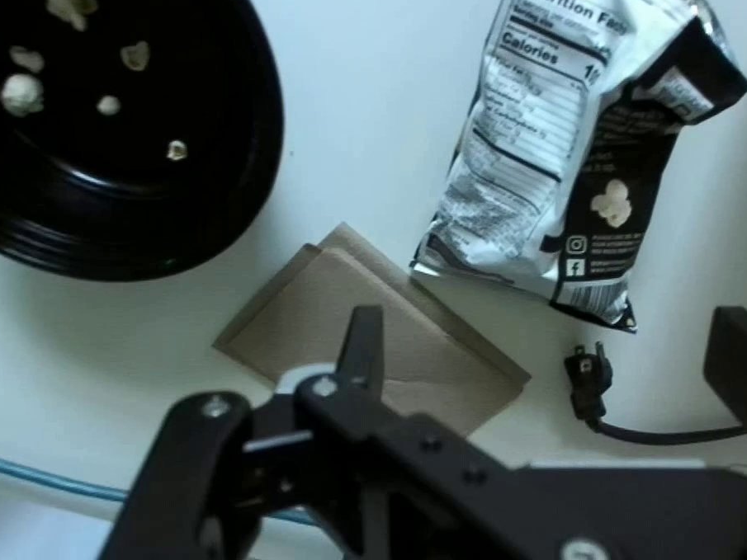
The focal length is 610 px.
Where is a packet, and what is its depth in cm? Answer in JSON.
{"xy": [612, 70], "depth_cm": 23.1}
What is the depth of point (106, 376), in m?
0.391
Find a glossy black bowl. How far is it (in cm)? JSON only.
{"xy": [54, 183], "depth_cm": 30.5}
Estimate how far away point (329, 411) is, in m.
0.107
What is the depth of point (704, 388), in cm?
39.4
